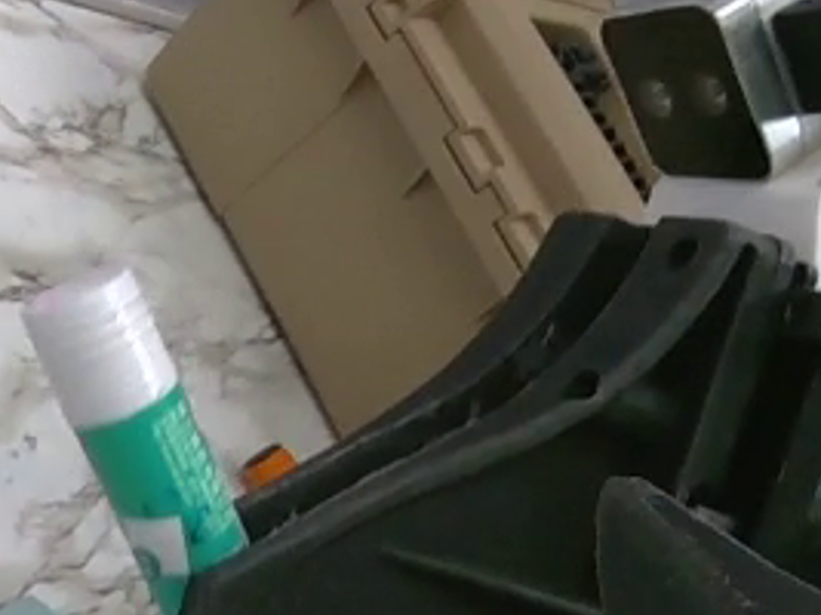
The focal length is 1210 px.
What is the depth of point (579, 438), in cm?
22.2
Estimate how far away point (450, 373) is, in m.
0.250
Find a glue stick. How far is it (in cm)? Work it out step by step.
Position in the image: (96, 339)
Endpoints: (71, 283), (198, 569)
Size in pixels = sqrt((198 - 71)^2 + (569 - 283)^2) = 313 px
Actual size: about 5.3 cm
Depth = focal length * actual size / size in pixels = 1210 * 5.3 / 313 = 20.5 cm
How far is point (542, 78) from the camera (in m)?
0.599
